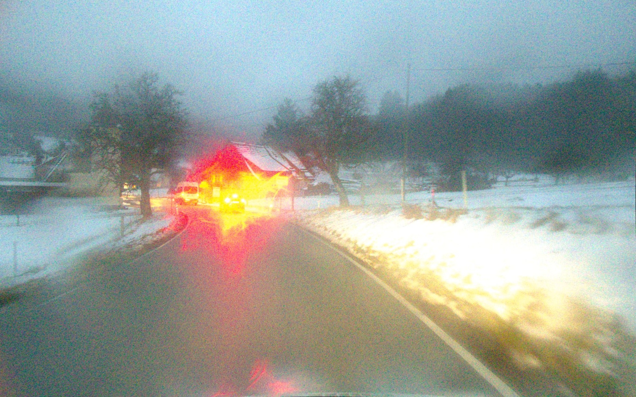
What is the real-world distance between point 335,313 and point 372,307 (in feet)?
2.07

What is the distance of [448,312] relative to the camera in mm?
7034

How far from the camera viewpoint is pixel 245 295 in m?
8.53

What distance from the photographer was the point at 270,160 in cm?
4060

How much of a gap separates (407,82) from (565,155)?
41.1 meters

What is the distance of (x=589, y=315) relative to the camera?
497cm

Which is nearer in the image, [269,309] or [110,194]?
[269,309]

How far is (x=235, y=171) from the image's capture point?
7604 centimetres

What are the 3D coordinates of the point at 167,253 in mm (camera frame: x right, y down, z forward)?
(-4464, 1580, 15280)

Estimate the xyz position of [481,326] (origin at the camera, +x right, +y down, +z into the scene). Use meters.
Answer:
(1.82, 1.44, 6.19)

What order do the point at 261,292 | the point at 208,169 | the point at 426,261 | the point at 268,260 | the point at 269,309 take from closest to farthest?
the point at 269,309 → the point at 261,292 → the point at 426,261 → the point at 268,260 → the point at 208,169

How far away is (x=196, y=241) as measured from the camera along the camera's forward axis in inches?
771

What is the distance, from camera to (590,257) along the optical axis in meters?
6.38

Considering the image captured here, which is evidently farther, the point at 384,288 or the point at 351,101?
the point at 351,101

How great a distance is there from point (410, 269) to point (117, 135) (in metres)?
48.7

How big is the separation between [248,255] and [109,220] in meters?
36.0

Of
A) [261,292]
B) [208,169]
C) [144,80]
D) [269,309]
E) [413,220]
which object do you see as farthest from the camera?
[208,169]

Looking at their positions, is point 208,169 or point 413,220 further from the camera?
point 208,169

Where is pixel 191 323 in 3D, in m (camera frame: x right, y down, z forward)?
(-1.63, 1.52, 6.64)

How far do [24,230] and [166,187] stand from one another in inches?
447

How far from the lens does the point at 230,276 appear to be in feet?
34.1

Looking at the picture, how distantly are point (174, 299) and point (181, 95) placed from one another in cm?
3604

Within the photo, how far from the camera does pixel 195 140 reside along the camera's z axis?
147 feet
